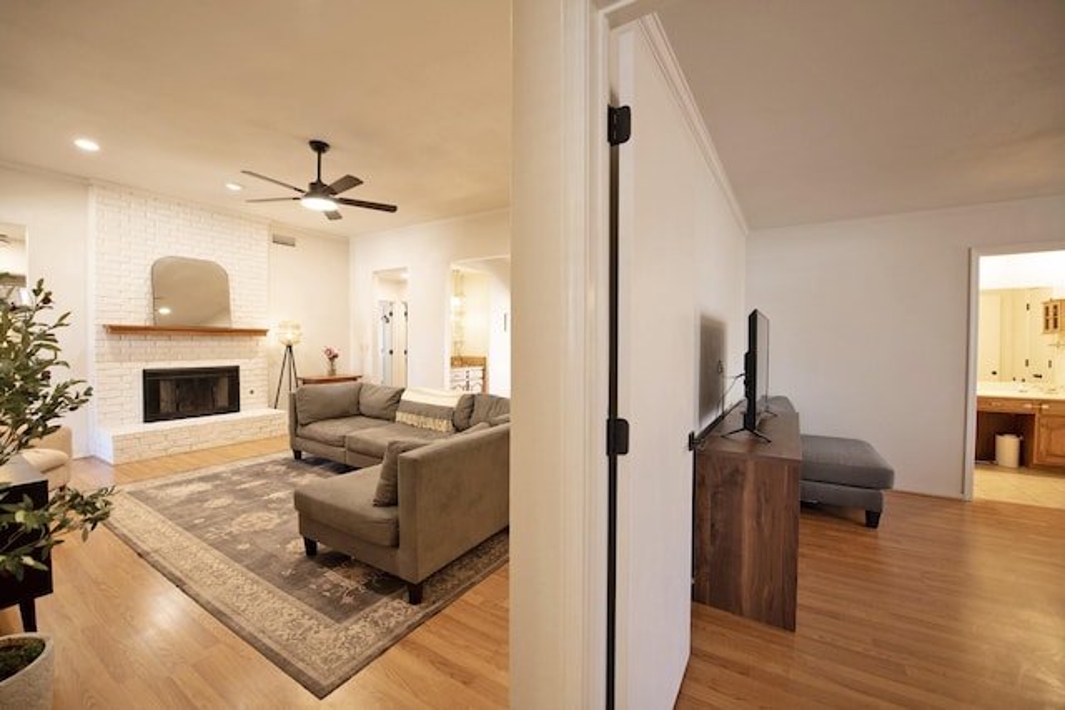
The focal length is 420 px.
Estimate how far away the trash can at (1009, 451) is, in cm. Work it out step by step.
Endpoints: (1008, 433), (1008, 468)
Physical span ≈ 37.6 cm
Apparent span = 468 - 433 = 35 px
Depth = focal length × physical span / apparent span = 420 × 37.6 / 35 = 451.2 cm
